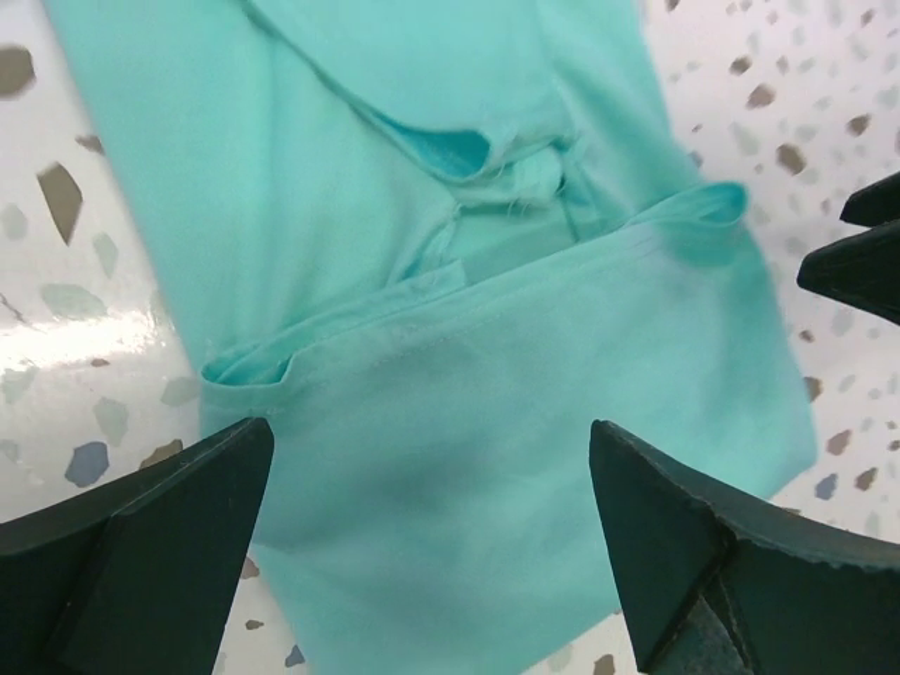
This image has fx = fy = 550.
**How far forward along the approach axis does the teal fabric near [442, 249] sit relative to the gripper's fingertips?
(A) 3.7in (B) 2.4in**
A

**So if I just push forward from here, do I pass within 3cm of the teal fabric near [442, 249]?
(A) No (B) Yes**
B

